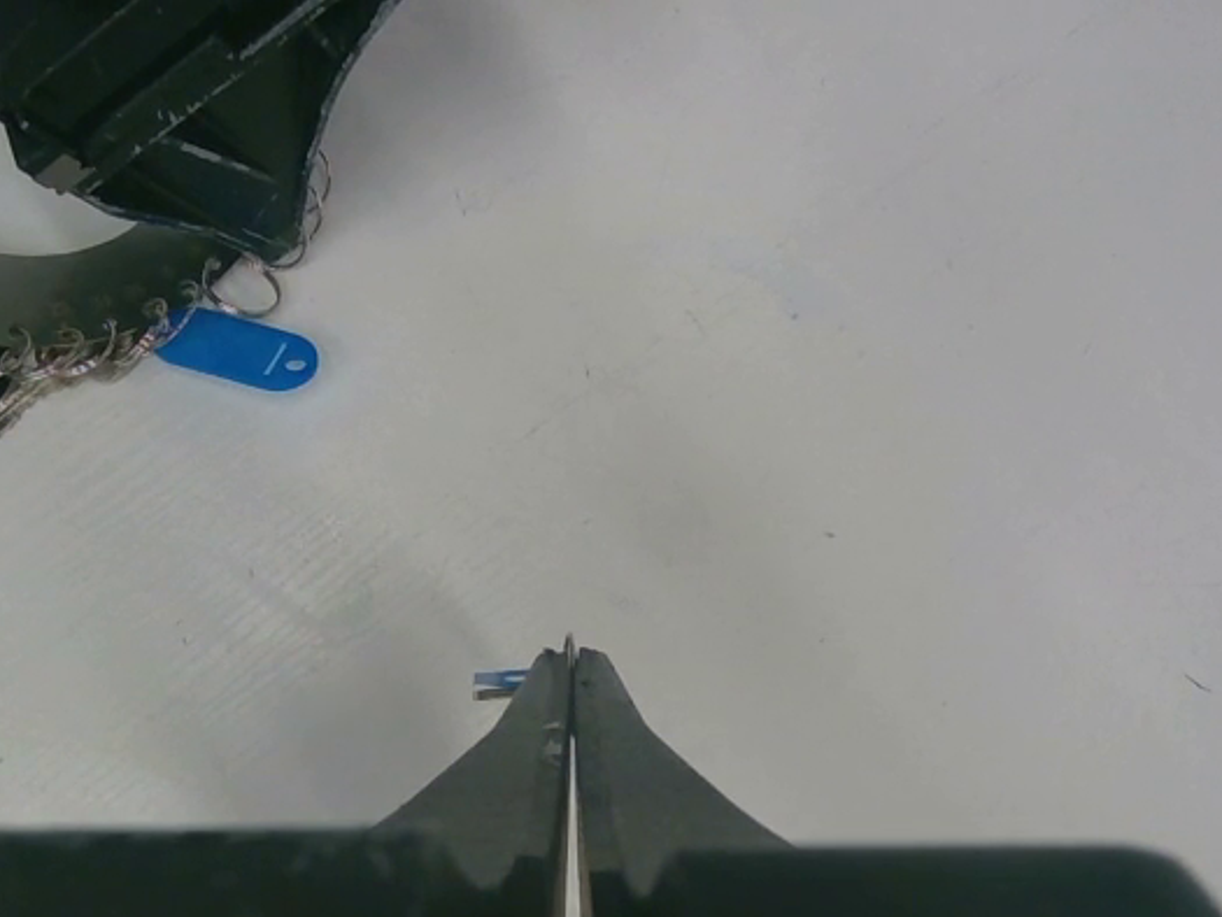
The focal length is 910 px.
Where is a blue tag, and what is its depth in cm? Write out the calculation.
Location: (243, 352)
Opposite edges: (179, 333), (315, 372)
Apparent span = √((315 - 179)² + (372 - 333)²) = 141 px
Actual span ≈ 3.9 cm
Distance from the camera = focal length × actual span / apparent span = 910 × 3.9 / 141 = 25.2 cm
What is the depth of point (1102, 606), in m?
0.33
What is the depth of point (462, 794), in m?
0.09
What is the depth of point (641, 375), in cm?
29.6
